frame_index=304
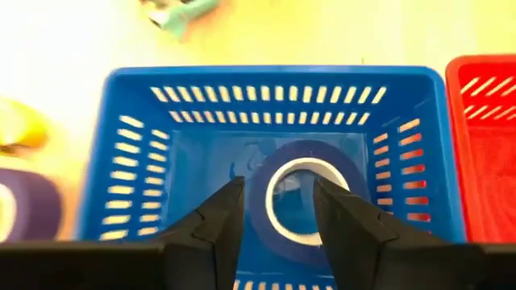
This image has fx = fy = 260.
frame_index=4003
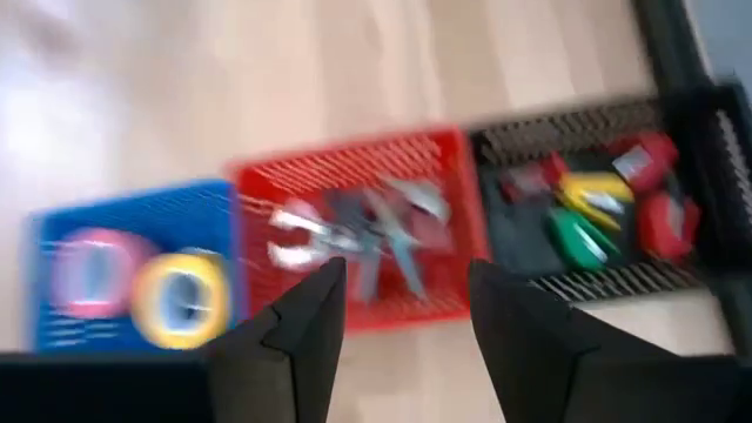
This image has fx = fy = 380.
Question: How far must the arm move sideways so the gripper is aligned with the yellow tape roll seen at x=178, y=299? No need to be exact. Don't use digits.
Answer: left: five inches

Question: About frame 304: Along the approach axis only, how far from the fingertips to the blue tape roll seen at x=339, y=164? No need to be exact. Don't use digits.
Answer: two inches

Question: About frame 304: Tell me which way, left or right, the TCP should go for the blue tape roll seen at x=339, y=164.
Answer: right

